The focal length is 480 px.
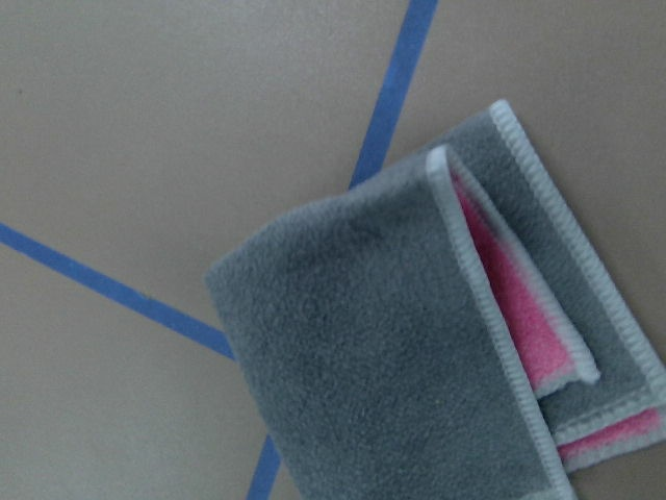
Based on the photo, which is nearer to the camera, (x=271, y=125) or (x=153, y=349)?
(x=271, y=125)

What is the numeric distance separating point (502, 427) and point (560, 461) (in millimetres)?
26

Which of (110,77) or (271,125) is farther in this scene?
(110,77)

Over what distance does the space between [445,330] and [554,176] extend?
0.225ft

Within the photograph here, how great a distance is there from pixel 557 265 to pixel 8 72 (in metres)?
0.28

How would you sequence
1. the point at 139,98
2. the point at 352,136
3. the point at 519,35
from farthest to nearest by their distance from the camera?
the point at 139,98
the point at 352,136
the point at 519,35

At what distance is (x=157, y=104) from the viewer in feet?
0.73

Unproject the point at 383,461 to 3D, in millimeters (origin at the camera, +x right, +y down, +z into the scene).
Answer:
(20, 84, 188)

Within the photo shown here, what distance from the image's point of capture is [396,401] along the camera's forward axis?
18.4 centimetres

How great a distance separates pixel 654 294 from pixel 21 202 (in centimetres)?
29.7

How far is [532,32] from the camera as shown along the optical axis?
17.1 cm

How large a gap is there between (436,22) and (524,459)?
16.8 cm

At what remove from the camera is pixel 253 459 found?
0.23m

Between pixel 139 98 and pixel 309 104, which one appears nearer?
pixel 309 104

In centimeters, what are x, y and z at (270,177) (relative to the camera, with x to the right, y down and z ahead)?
(-2.8, -3.1, 21.0)

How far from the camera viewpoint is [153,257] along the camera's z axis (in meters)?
0.23

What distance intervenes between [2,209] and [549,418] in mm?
288

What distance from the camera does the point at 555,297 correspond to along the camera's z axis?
0.18m

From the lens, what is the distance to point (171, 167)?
0.23m

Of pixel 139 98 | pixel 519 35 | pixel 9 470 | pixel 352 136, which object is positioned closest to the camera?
pixel 519 35

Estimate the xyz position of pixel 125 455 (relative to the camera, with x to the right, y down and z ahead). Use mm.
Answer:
(-112, 111, 258)

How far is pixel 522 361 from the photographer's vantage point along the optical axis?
0.588 feet

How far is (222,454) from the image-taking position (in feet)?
0.78
